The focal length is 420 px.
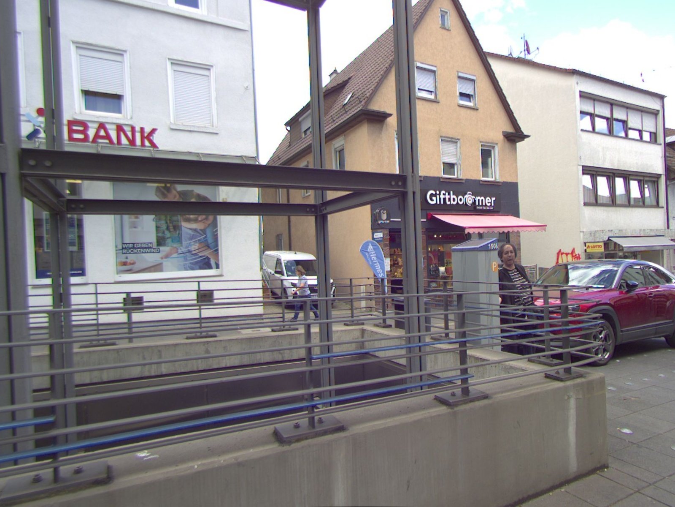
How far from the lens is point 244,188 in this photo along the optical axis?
11863 millimetres

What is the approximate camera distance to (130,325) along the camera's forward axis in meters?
10.1

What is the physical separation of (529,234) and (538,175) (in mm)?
2926

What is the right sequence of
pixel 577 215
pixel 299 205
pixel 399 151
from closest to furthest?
pixel 399 151 < pixel 299 205 < pixel 577 215

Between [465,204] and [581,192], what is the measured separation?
8.49 meters

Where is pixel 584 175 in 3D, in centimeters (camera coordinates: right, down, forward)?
(1240, -376, 2015)

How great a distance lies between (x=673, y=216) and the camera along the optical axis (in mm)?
23262

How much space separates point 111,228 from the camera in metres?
10.6

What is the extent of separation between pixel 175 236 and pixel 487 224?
9665 millimetres

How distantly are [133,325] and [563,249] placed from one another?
734 inches

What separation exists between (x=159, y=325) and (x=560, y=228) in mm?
18211

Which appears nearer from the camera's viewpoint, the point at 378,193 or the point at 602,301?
the point at 378,193

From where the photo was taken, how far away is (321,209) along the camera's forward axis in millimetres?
4528

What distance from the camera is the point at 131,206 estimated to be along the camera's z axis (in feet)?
12.5

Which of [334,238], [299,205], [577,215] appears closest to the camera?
[299,205]

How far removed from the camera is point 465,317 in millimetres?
4302

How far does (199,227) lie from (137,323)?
280cm

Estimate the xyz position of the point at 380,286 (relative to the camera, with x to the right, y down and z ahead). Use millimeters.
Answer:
(581, 418, 5501)

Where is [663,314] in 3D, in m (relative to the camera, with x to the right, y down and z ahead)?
(5.82, 1.05, 7.04)

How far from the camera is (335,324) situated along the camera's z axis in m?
10.4

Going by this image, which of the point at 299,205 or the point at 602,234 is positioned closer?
the point at 299,205

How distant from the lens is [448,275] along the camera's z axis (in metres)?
4.26

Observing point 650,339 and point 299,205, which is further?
point 650,339
